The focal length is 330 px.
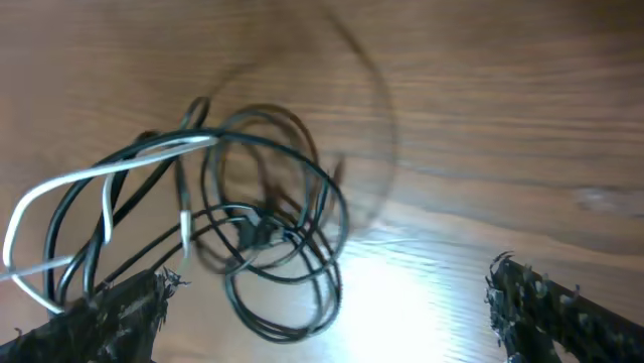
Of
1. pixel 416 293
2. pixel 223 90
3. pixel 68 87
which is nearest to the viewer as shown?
pixel 416 293

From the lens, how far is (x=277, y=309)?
303 millimetres

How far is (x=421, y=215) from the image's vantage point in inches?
9.17

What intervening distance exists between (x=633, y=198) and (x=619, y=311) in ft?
0.222

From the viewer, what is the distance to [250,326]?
32.2 centimetres

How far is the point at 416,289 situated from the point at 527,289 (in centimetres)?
17.4

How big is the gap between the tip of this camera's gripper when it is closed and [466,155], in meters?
0.162

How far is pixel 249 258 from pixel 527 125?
24.7 cm

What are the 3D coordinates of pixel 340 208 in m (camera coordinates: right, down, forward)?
(0.017, 0.022, 0.260)

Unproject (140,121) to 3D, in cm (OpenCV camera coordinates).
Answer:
(-19.1, -6.2, 34.7)

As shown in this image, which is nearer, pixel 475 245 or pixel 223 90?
pixel 475 245

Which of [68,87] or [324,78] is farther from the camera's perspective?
[68,87]

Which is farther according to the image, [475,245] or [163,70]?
[163,70]

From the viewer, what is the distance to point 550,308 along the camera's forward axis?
7.1 centimetres

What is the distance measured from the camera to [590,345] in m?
0.060

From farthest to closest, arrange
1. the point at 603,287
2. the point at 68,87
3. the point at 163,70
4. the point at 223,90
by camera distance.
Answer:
the point at 68,87
the point at 163,70
the point at 223,90
the point at 603,287

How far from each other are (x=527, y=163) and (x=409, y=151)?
0.238 ft

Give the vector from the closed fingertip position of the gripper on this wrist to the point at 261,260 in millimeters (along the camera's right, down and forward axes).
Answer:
(-53, 40, 208)

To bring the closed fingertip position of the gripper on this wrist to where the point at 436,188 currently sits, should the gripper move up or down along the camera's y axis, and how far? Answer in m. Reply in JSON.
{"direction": "up", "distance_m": 0.029}

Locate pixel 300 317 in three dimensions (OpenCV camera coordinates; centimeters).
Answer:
(-1.7, 12.3, 29.3)

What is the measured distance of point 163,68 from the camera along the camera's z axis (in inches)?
12.61

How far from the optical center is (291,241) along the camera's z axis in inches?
11.20

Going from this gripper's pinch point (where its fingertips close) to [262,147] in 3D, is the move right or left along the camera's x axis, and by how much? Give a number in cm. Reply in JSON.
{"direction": "left", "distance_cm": 4.9}

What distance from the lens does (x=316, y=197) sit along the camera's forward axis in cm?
26.7

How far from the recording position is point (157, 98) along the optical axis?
33.0cm

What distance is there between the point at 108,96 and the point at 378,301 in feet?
1.178

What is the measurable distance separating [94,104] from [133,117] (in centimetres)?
7.1
